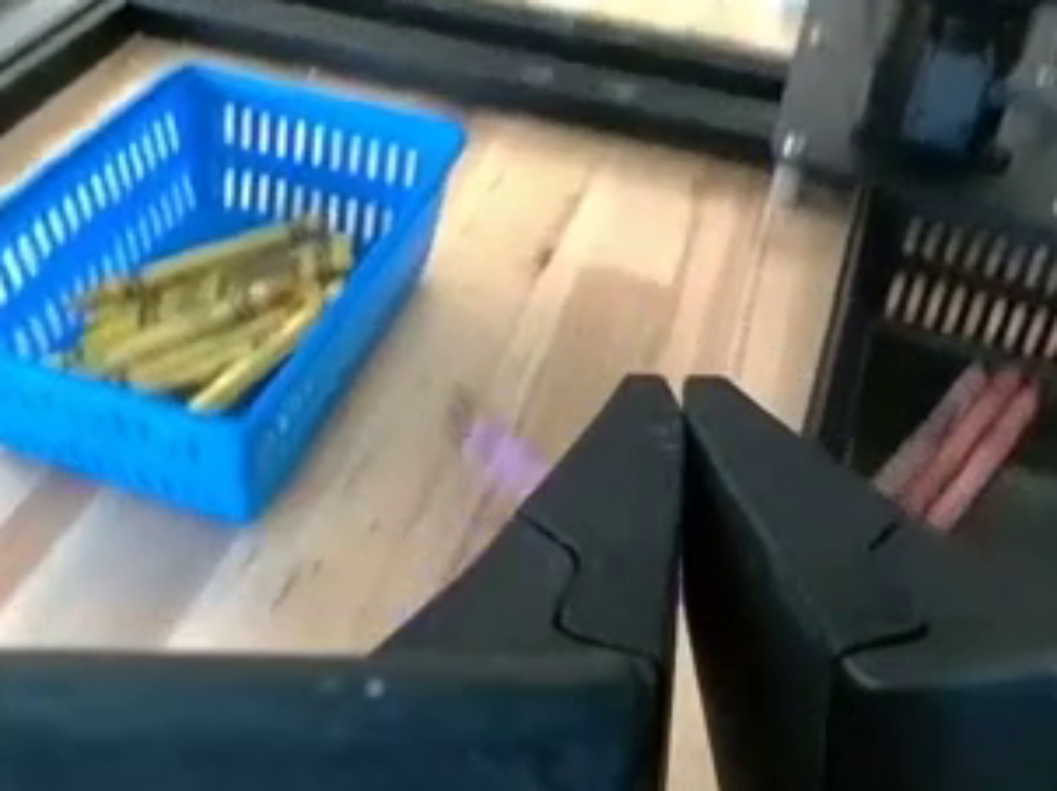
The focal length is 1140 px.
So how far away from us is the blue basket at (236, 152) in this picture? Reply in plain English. From the lens, the blue basket at (236, 152) is about 41.5 cm away.
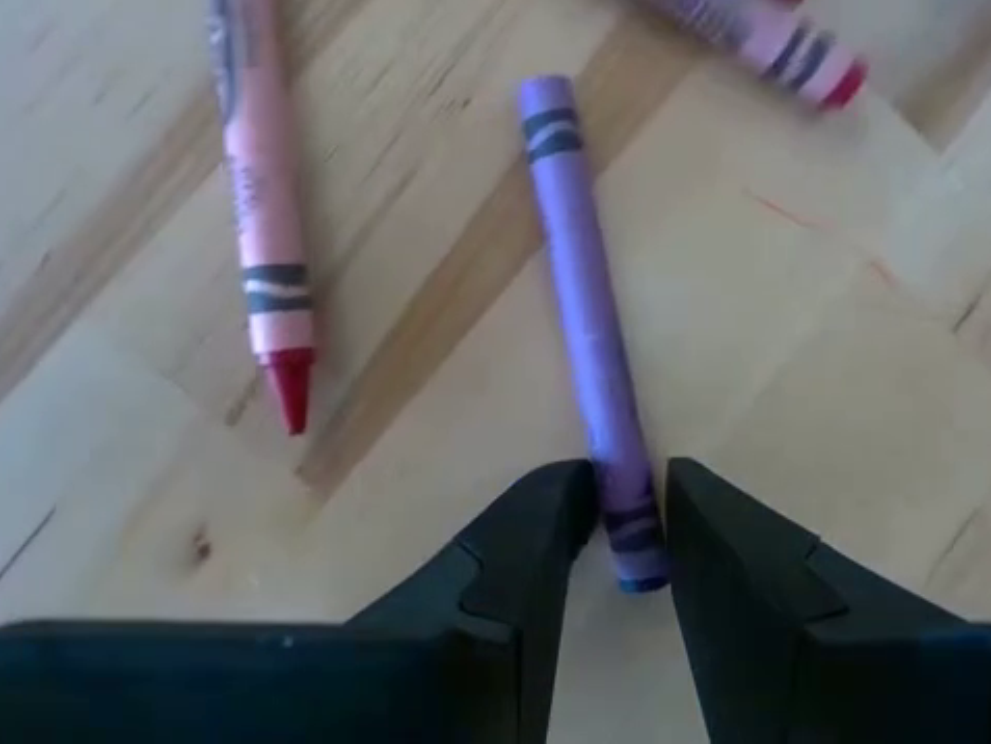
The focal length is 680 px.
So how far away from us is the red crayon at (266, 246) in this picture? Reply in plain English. From the lens, the red crayon at (266, 246) is about 8.9 cm away.
